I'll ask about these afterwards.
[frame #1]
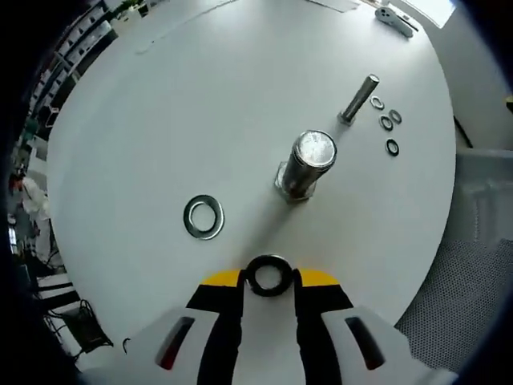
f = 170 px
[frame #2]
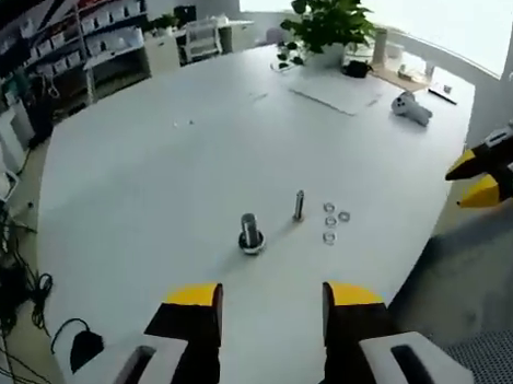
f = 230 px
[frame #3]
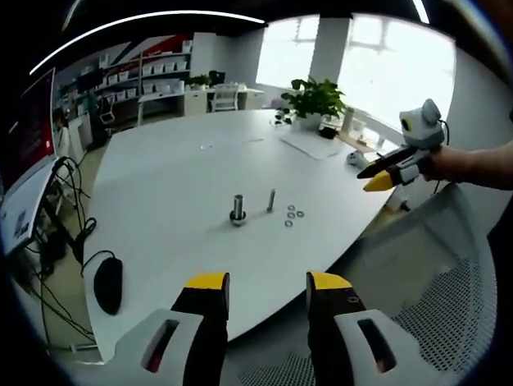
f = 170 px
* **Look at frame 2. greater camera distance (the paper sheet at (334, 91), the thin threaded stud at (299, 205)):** The paper sheet.
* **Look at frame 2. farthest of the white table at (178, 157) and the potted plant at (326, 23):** The potted plant.
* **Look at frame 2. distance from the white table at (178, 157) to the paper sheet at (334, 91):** 0.547 m.
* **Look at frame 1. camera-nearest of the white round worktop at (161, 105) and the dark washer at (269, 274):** The dark washer.
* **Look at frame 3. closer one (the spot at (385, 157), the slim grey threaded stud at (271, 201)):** The spot at (385, 157).
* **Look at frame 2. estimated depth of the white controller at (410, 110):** 0.560 m.
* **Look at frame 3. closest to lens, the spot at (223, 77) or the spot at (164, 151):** The spot at (164, 151).
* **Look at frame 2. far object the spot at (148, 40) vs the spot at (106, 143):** The spot at (148, 40).
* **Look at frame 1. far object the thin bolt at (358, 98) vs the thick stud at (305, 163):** The thin bolt.
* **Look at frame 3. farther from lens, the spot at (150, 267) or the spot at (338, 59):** The spot at (338, 59).
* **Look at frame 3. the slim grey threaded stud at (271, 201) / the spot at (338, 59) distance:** 3.191 m.
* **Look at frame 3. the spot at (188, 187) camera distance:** 0.455 m.
